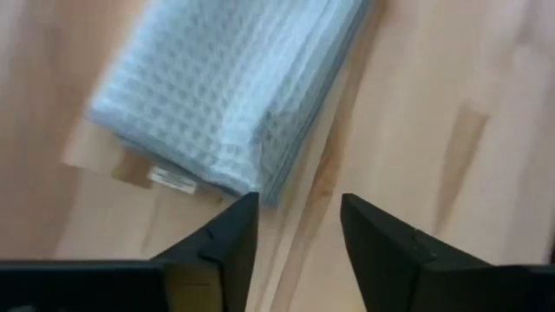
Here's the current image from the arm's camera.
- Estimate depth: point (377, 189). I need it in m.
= 0.19
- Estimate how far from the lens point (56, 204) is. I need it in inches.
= 5
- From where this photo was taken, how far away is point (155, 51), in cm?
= 14
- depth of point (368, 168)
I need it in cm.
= 19
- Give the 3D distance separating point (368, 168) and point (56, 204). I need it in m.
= 0.18
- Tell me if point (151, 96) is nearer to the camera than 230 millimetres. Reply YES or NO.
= YES
